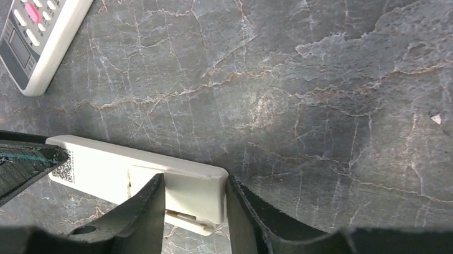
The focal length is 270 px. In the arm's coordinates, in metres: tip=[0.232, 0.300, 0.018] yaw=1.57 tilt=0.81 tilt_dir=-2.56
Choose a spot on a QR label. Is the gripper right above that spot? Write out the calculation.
QR label: at (64, 172)
Spot straight below the gripper: (196, 178)
Error right in the image ~ -0.113 m
Error up in the image ~ -0.014 m (measured in the arm's xy plane; from this camera angle, the point appears above the landing spot)
Image right, in the arm's axes = (cos(yaw), sin(yaw)) = (cos(1.57), sin(1.57)) = (0.001, 1.000)
Image up, in the arm's axes = (-sin(yaw), cos(yaw)) = (-1.000, 0.001)
Move = error right * image right + error up * image up = -0.113 * (0.001, 1.000) + (-0.014) * (-1.000, 0.001) = (0.014, -0.113) m
New position = tip + move = (0.232, 0.300) + (0.014, -0.113) = (0.246, 0.187) m
Length of the move = sqrt(0.014**2 + (-0.113)**2) = 0.114 m
Lined up (within 0.02 m)? 0.114 >= 0.02, so no
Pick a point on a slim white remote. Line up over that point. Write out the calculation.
Slim white remote: at (44, 20)
Spot straight below the gripper: (196, 178)
Error right in the image ~ -0.120 m
Error up in the image ~ 0.094 m
Image right, in the arm's axes = (cos(yaw), sin(yaw)) = (cos(1.57), sin(1.57)) = (0.001, 1.000)
Image up, in the arm's axes = (-sin(yaw), cos(yaw)) = (-1.000, 0.001)
Move = error right * image right + error up * image up = -0.120 * (0.001, 1.000) + 0.094 * (-1.000, 0.001) = (-0.094, -0.120) m
New position = tip + move = (0.232, 0.300) + (-0.094, -0.120) = (0.138, 0.180) m
Length of the move = sqrt((-0.094)**2 + (-0.120)**2) = 0.152 m
Lined up before the move (within 0.02 m)? 0.152 >= 0.02, so no
